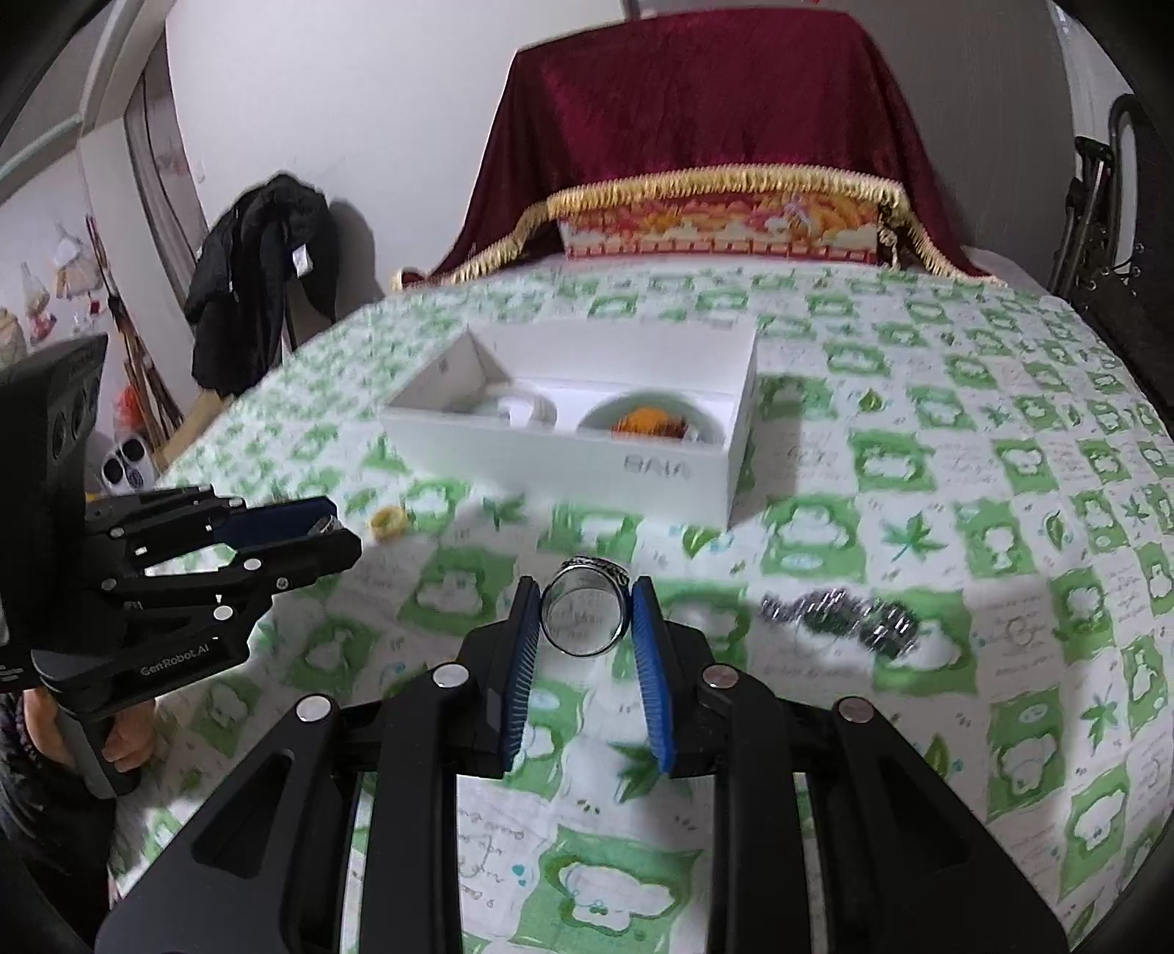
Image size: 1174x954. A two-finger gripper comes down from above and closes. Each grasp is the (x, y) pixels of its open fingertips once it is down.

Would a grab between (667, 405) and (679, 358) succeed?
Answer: No

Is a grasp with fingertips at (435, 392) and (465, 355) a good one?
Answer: No

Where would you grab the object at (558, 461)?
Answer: [[725, 402], [770, 412]]

